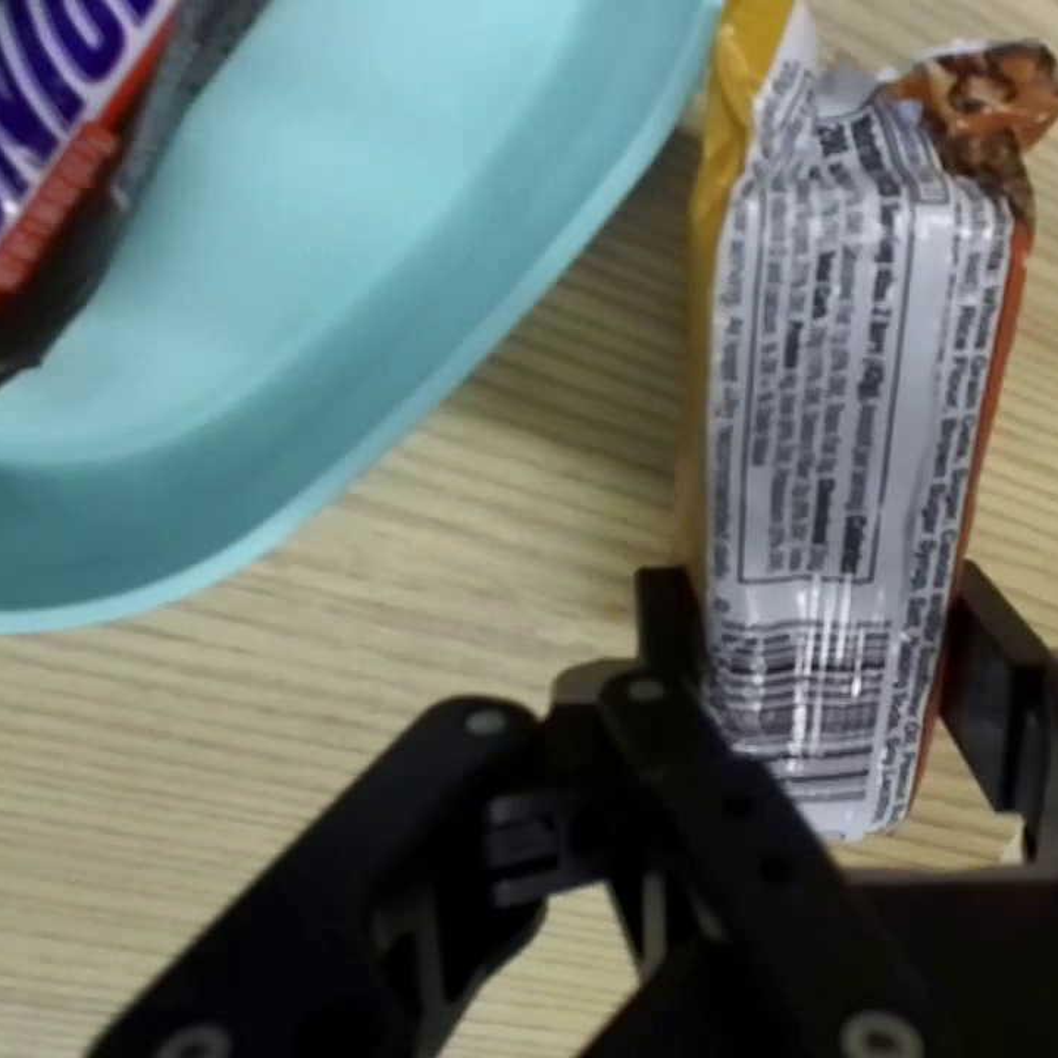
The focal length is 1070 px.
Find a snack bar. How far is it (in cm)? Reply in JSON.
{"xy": [839, 426], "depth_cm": 13.1}
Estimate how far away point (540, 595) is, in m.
0.203
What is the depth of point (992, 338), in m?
0.126
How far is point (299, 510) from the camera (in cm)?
15.6
